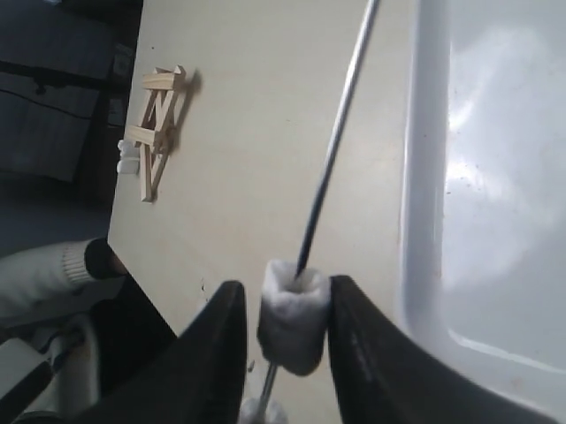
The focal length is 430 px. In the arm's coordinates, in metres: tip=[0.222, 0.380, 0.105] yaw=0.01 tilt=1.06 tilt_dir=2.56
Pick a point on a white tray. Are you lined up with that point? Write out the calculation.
White tray: pixel (482, 299)
Spot straight below the gripper: (287, 316)
Gap right in the picture ≈ -0.015 m, ignoring height (the point only appears right of the landing spot because of the viewpoint)
Gap up in the picture ≈ -0.001 m
Picture right, in the arm's axes = (cos(yaw), sin(yaw)) = (cos(0.01), sin(0.01)) = (1.000, 0.010)
Picture up, in the arm's axes = (-sin(yaw), cos(yaw)) = (-0.010, 1.000)
Move = gap right × picture right + gap up × picture up = -0.015 × (1.000, 0.010) + (-0.001) × (-0.010, 1.000) = (-0.015, -0.001) m
Goal = tip + move = (0.222, 0.380) + (-0.015, -0.001) = (0.207, 0.379) m
Distance to move = √((-0.015)² + (-0.001)²) = 0.015 m
Lined up (within 0.02 m)? 0.015 < 0.02, so yes
